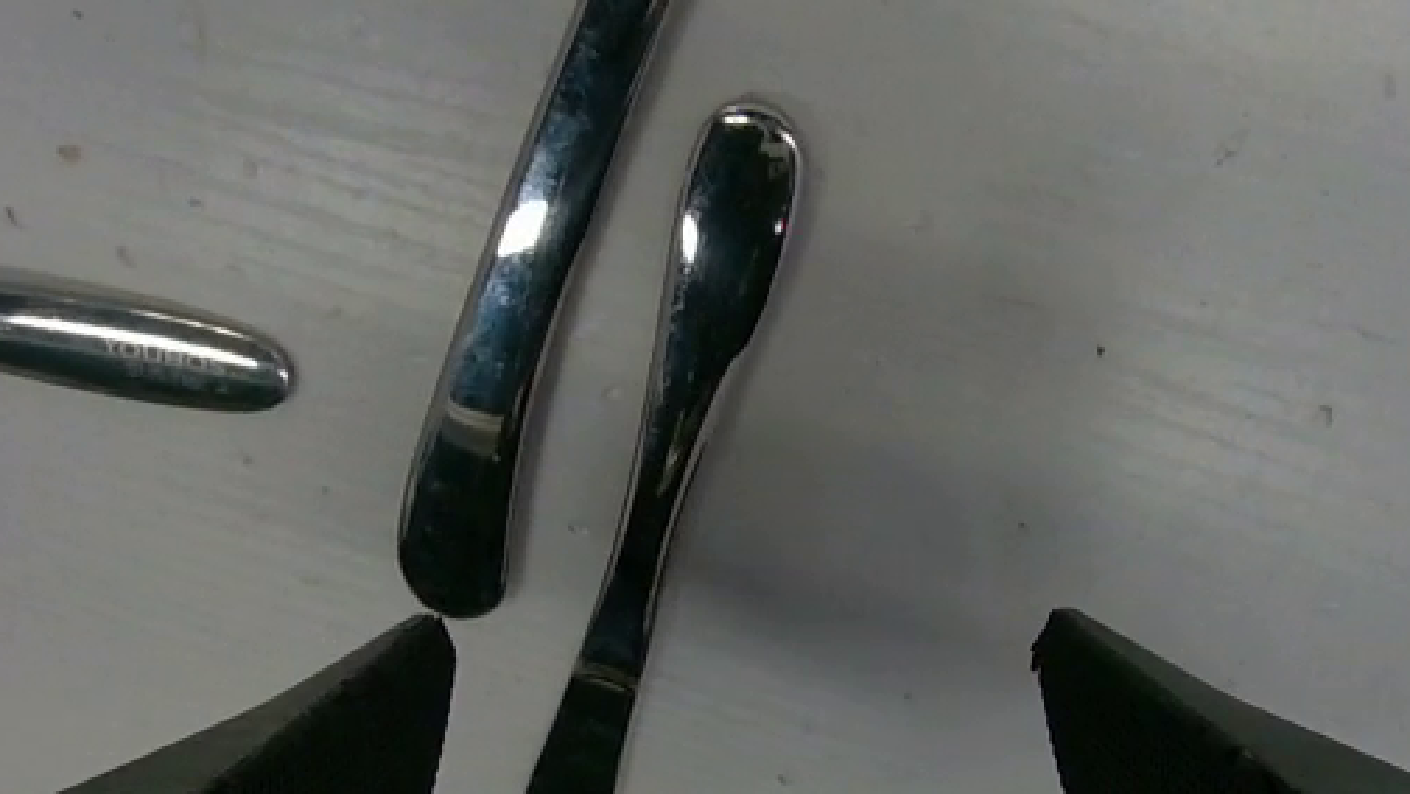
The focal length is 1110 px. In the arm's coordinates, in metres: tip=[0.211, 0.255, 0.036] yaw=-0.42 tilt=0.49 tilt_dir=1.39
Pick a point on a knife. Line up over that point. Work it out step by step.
Knife: at (739, 205)
Spot straight below the gripper: (772, 522)
Offset right in the image ~ -0.004 m
Offset up in the image ~ 0.051 m
Image right, in the arm's axes = (cos(yaw), sin(yaw)) = (cos(-0.42), sin(-0.42)) = (0.913, -0.408)
Image up, in the arm's axes = (-sin(yaw), cos(yaw)) = (0.408, 0.913)
Move = offset right * image right + offset up * image up = -0.004 * (0.913, -0.408) + 0.051 * (0.408, 0.913) = (0.017, 0.048) m
Target = tip + move = (0.211, 0.255) + (0.017, 0.048) = (0.228, 0.303) m
Length of the move = sqrt(0.017**2 + 0.048**2) = 0.051 m
Lined up to begin with (within 0.02 m)? 0.051 >= 0.02, so no
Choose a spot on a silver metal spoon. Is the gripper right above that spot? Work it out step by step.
Silver metal spoon: at (79, 336)
Spot straight below the gripper: (772, 522)
Offset right in the image ~ -0.111 m
Offset up in the image ~ 0.028 m
Image right, in the arm's axes = (cos(yaw), sin(yaw)) = (cos(-0.42), sin(-0.42)) = (0.913, -0.408)
Image up, in the arm's axes = (-sin(yaw), cos(yaw)) = (0.408, 0.913)
Move = offset right * image right + offset up * image up = -0.111 * (0.913, -0.408) + 0.028 * (0.408, 0.913) = (-0.090, 0.071) m
Target = tip + move = (0.211, 0.255) + (-0.090, 0.071) = (0.121, 0.326) m
Length of the move = sqrt((-0.090)**2 + 0.071**2) = 0.115 m
Lined up (within 0.02 m)? 0.115 >= 0.02, so no
